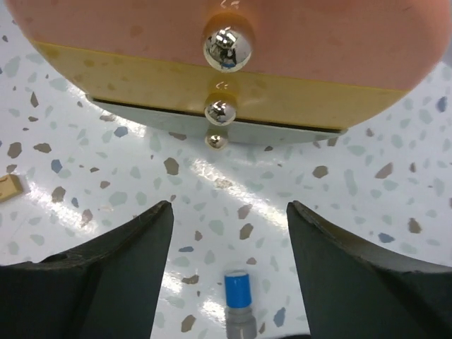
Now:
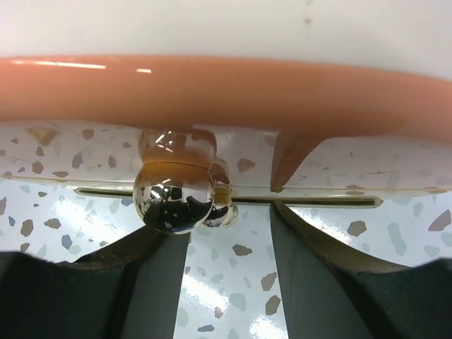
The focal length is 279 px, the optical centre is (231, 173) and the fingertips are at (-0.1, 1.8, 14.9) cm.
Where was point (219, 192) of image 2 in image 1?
[231, 94]
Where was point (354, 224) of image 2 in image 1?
[318, 168]
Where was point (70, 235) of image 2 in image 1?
[61, 160]
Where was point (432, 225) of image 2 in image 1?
[378, 174]
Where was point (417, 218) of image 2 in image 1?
[367, 167]
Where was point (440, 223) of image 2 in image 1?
[384, 172]
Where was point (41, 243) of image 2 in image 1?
[29, 165]
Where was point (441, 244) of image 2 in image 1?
[383, 189]
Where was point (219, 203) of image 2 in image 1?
[229, 104]
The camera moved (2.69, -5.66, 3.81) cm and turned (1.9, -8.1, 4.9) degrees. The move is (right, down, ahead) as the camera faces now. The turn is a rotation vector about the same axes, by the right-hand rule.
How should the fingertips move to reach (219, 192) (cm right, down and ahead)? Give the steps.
Match in image 1: (231, 94)
Lens distortion: small
With the camera's turn undone = (231, 94) rotated by (-1.9, 8.1, -4.9) degrees = (264, 102)
Disparity in y = 102 − 192 = -90 px
Pixels from centre = 102 − 173 = -71 px
Depth = (focal length × move down − pixels from centre × move ahead) ÷ disparity = (279 × (-5.66) − (-71) × 3.81) ÷ (-90) = (-1579.14 − (-270.51)) ÷ (-90) = -1308.63 ÷ (-90) = 14.5 cm
Right of the camera = (x − centre x) × depth ÷ focal length = (219 − 231) × 14.5 ÷ 279 = -0.6 cm
Down from the camera = (y − centre y) × depth ÷ focal length = (192 − 173) × 14.5 ÷ 279 = 1.0 cm
Offset = (right, down, depth) − fingertips = (-0.6, 1.0, 14.5) − (-0.1, 1.8, 14.9) = (-0.5, -0.8, -0.4) cm
Between the fingers? yes
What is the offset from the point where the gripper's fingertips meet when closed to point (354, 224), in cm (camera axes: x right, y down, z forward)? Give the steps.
Match in image 1: (318, 168)
Lens distortion: small
With the camera's turn undone = (318, 168) rotated by (-1.9, 8.1, -4.9) degrees = (363, 168)
Disparity in y = 168 − 224 = -56 px
Pixels from centre = 168 − 173 = -5 px
Depth = (focal length × move down − pixels from centre × move ahead) ÷ disparity = (279 × (-5.66) − (-5) × 3.81) ÷ (-56) = (-1579.14 − (-19.05)) ÷ (-56) = -1560.09 ÷ (-56) = 27.9 cm
Right of the camera = (x − centre x) × depth ÷ focal length = (354 − 231) × 27.9 ÷ 279 = 12.3 cm
Down from the camera = (y − centre y) × depth ÷ focal length = (224 − 173) × 27.9 ÷ 279 = 5.1 cm
Offset = (right, down, depth) − fingertips = (12.3, 5.1, 27.9) − (-0.1, 1.8, 14.9) = (12.4, 3.3, 13.0) cm
Between the fingers? no
